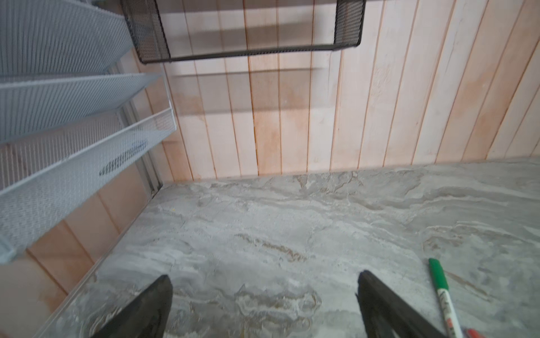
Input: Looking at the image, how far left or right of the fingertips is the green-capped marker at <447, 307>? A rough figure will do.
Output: That's 21 centimetres right.
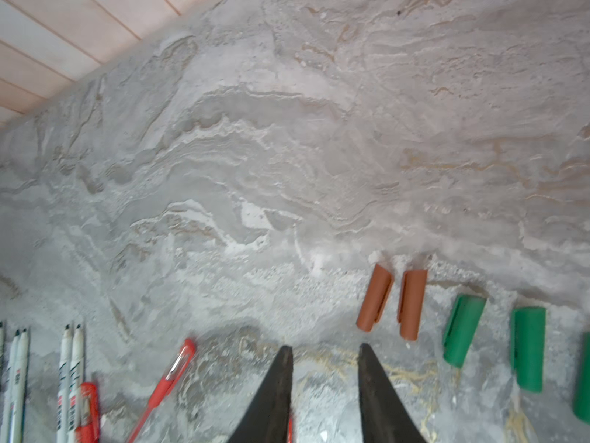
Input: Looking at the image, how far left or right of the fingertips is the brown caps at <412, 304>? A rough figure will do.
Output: That's 5 centimetres right.
